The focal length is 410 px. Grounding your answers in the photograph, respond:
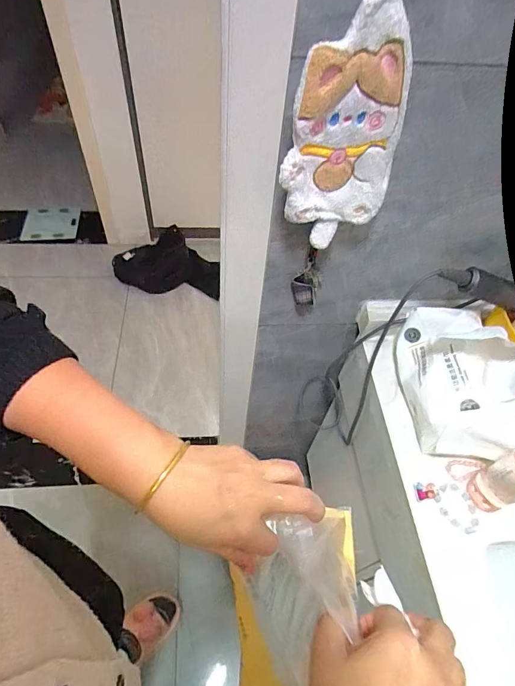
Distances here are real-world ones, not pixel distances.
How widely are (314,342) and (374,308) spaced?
0.431 ft

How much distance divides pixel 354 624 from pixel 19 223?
98.04 inches

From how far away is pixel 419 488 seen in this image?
0.552 meters

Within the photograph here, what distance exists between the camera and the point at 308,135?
40.8 centimetres

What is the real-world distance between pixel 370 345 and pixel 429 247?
0.192 metres

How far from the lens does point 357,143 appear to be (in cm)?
43.5

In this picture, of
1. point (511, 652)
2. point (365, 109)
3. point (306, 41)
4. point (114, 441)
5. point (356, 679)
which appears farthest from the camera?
point (511, 652)

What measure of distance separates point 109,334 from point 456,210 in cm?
139.8

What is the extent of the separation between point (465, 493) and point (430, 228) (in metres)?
0.367

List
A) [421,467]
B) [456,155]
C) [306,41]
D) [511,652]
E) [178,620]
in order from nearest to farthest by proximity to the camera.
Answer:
[306,41] → [456,155] → [421,467] → [511,652] → [178,620]

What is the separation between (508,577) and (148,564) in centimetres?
90.8

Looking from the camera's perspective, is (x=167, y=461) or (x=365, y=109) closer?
(x=167, y=461)

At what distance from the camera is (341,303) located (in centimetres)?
68.2

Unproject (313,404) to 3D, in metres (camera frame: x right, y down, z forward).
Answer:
(0.130, 0.144, 0.960)

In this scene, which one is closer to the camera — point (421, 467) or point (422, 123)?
point (422, 123)

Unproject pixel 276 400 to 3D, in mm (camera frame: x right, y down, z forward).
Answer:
(41, 131, 926)

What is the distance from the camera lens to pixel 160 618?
3.556 ft

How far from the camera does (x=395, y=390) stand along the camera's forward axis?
653mm

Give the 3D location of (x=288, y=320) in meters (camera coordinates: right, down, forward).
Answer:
(0.053, -0.039, 0.708)

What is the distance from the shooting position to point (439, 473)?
0.575 meters

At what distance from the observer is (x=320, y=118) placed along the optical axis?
397mm

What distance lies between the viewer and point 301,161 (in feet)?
1.409

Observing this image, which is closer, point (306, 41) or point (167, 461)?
point (167, 461)
